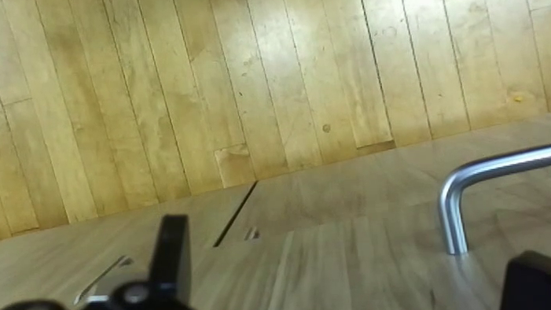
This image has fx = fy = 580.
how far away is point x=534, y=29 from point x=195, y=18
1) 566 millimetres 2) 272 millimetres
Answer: 1)
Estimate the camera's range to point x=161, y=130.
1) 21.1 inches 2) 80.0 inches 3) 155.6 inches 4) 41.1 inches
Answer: 4)
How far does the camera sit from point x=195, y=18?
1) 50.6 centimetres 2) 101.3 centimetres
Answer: 2)
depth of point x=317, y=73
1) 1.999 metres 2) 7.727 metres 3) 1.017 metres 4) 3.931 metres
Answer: 3)
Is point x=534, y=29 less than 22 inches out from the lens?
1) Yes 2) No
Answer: 2)
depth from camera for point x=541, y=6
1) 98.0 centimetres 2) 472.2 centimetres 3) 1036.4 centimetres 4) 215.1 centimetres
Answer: 1)
